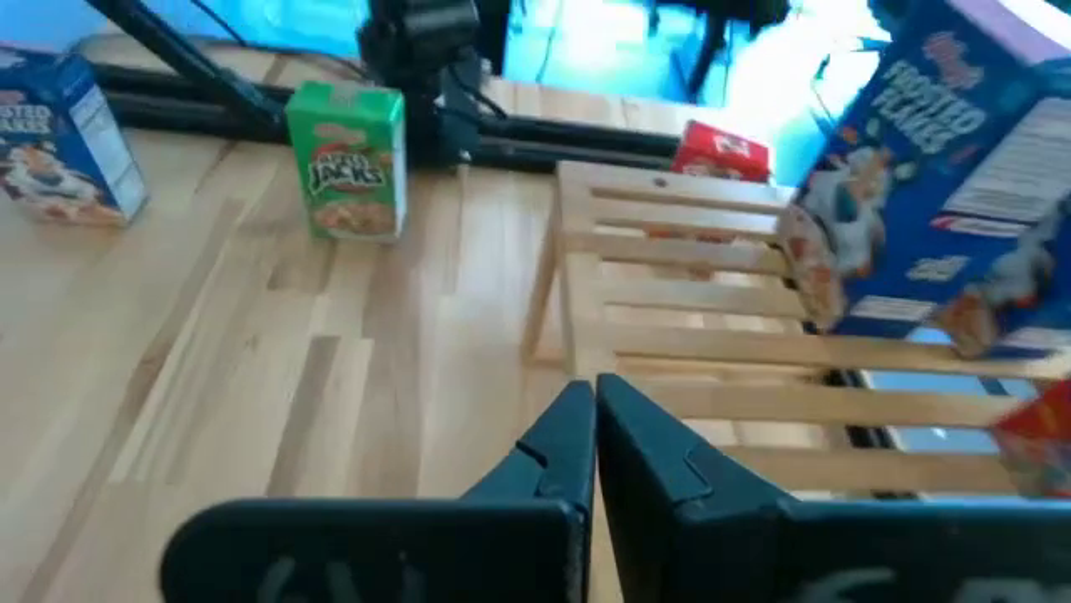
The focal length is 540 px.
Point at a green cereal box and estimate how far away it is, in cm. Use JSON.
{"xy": [343, 116], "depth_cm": 37.3}
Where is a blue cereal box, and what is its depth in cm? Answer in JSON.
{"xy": [72, 181], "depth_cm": 39.1}
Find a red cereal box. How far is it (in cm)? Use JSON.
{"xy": [1031, 432], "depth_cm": 20.3}
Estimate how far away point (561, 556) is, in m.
0.035
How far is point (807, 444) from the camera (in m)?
0.401
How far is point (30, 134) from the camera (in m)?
0.362
